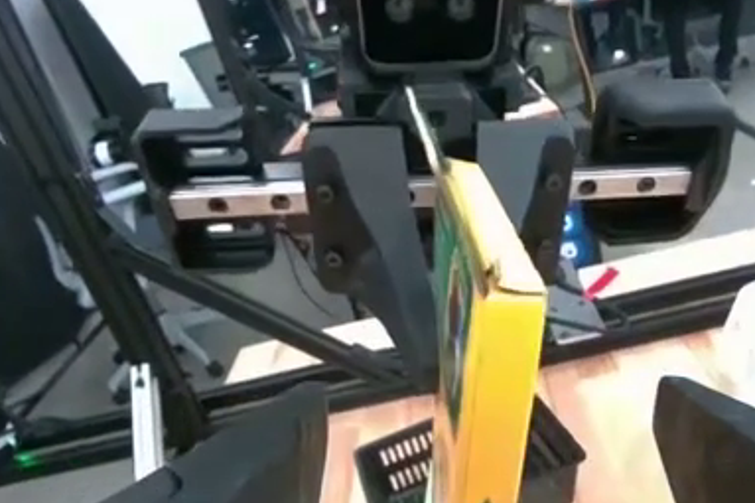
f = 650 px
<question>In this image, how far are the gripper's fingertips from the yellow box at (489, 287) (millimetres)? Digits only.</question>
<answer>30</answer>
